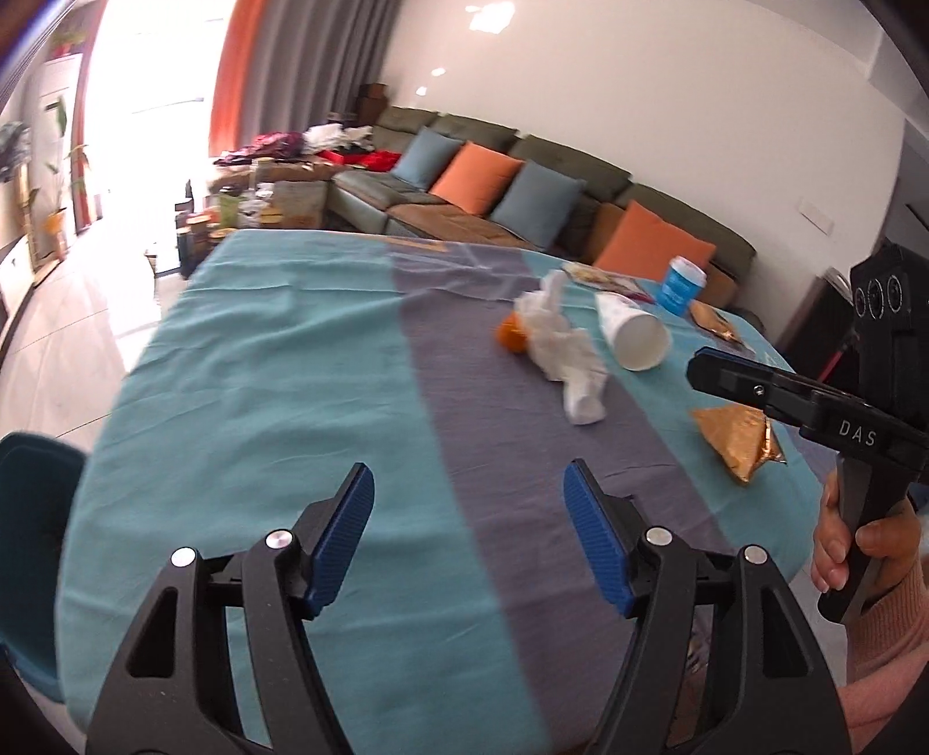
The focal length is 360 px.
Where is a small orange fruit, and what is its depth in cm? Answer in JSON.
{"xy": [512, 334], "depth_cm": 25.4}
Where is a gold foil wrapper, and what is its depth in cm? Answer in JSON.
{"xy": [738, 444], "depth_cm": 21.3}
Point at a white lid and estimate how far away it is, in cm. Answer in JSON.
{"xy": [689, 267], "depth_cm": 43.0}
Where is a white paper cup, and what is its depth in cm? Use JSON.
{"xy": [633, 334], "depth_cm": 28.6}
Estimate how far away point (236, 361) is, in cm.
18.2
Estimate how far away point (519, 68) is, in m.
1.71
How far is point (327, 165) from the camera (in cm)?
193.3
